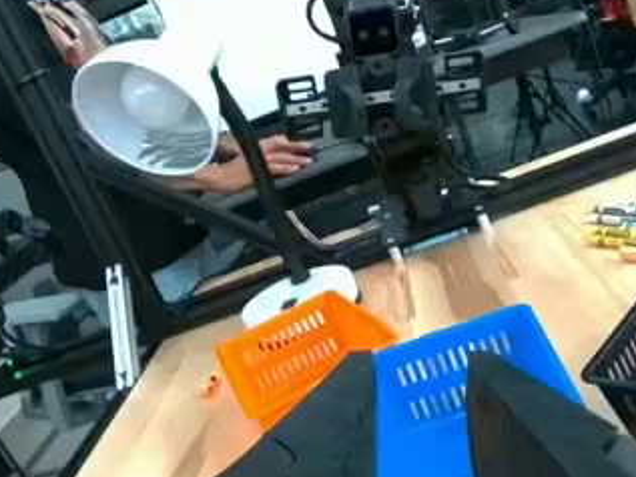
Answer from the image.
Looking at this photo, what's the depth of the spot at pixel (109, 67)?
It's roughly 55.0 cm from the lens.
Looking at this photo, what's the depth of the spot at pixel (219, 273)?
It's roughly 97.7 cm from the lens.
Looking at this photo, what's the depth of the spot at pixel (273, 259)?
It's roughly 88.2 cm from the lens.
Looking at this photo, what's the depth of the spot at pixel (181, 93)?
It's roughly 55.5 cm from the lens.
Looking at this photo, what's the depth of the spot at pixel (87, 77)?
It's roughly 56.2 cm from the lens.
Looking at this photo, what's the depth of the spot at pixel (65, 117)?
It's roughly 74.4 cm from the lens.
